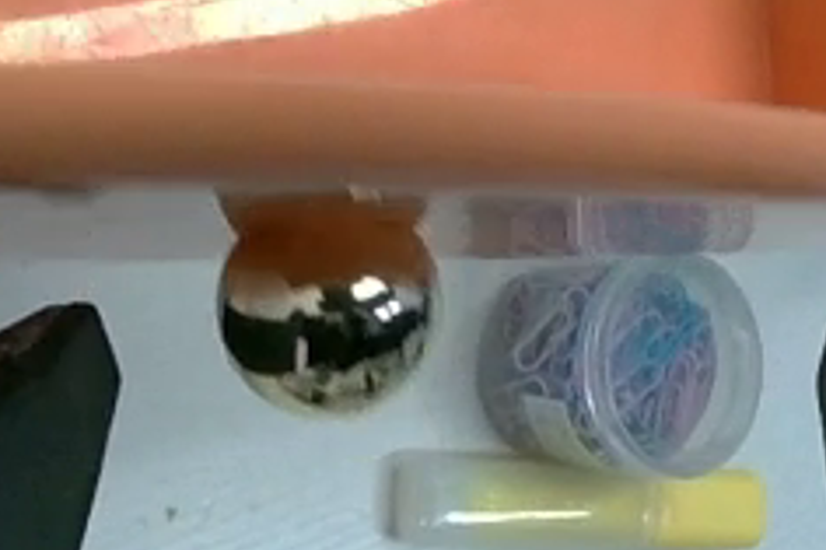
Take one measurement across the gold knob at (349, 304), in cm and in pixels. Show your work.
Physical size ≈ 2.1 cm
Opposite edges: (217, 294), (430, 311)
Size in pixels = √((430 − 217)² + (311 − 294)²) = 214 px
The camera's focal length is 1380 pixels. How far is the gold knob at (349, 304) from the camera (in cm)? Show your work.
Depth = focal length × physical size ÷ size in pixels = 1380 × 2.1 ÷ 214 = 13.5 cm
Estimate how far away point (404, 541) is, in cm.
36.6
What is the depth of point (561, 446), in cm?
36.8
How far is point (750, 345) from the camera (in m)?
0.37
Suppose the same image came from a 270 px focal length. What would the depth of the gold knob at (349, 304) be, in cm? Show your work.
Depth = focal length × physical size ÷ size in pixels = 270 × 2.1 ÷ 214 = 2.6 cm
